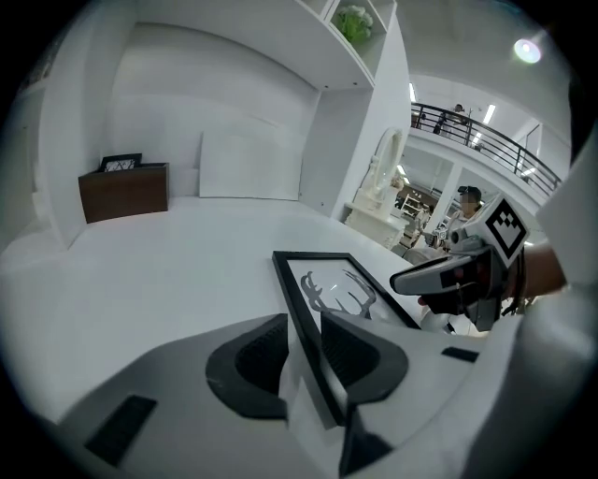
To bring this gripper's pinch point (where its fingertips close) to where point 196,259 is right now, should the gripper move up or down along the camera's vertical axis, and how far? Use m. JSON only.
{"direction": "up", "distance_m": 0.031}

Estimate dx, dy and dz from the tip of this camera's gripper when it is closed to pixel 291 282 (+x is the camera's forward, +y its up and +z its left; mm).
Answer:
(55, 6, 19)

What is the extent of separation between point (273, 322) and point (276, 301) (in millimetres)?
59

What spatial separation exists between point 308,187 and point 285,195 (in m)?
0.107

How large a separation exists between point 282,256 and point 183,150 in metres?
0.419

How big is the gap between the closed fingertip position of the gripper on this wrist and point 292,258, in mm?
107

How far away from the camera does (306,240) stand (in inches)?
11.87

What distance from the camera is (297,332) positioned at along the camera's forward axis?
11.9 cm

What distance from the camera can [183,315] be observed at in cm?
10.0

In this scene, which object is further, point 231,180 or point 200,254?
point 231,180

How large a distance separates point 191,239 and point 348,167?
0.499 metres

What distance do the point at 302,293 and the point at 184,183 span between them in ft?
1.450

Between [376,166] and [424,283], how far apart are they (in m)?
1.224

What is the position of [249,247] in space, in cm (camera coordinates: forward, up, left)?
(22.3, -0.8, 8.5)

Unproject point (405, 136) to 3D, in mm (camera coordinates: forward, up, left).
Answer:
(1278, 1336, -1294)

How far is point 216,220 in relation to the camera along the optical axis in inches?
10.68

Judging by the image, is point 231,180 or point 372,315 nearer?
point 372,315

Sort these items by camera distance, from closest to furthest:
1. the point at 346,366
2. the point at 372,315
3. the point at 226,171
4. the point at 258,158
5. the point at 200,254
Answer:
1. the point at 346,366
2. the point at 372,315
3. the point at 200,254
4. the point at 226,171
5. the point at 258,158

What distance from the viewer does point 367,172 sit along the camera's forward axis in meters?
1.061

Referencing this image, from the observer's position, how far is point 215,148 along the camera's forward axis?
33.2 centimetres

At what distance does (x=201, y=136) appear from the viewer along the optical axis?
29.5 cm

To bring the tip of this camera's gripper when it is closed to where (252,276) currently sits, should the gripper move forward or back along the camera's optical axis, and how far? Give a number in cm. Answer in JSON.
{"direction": "forward", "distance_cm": 6.2}

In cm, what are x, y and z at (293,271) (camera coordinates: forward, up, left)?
(18.6, -3.9, 1.0)

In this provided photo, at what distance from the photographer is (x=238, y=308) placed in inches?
5.05

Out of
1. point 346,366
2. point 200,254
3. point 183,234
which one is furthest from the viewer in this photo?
point 183,234

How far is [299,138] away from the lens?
20.06 inches

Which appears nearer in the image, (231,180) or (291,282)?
(291,282)
